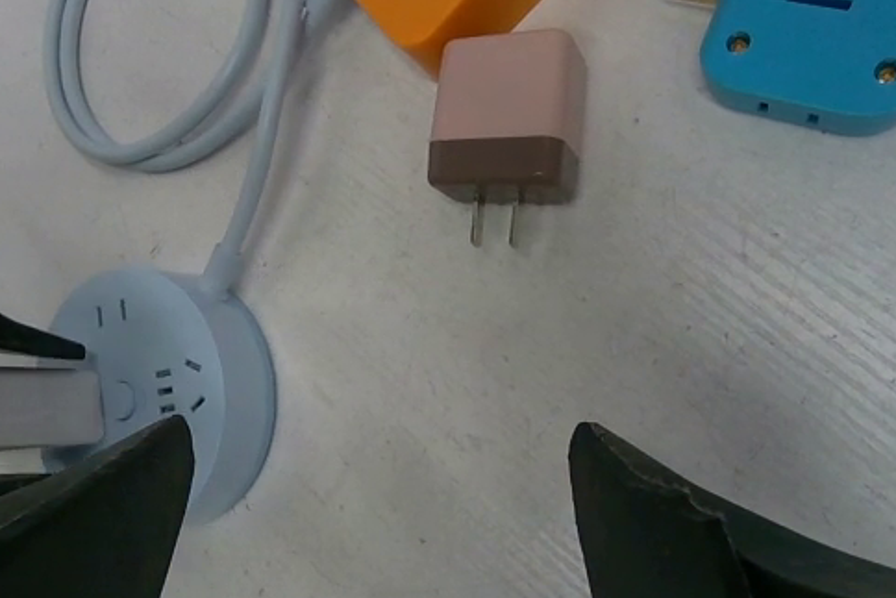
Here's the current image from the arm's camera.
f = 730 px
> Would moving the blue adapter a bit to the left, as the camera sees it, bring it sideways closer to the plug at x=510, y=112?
Yes.
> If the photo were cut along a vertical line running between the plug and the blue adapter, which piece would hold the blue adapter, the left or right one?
Right.
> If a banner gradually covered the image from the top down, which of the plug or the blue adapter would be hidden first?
The blue adapter.
